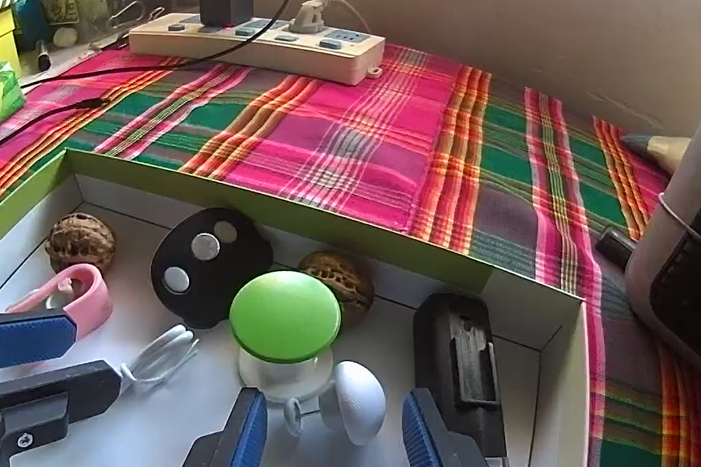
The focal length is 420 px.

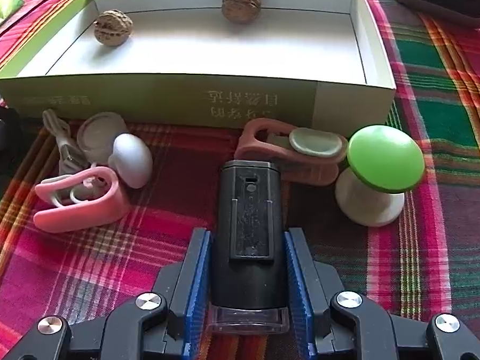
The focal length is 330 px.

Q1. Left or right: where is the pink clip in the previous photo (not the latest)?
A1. left

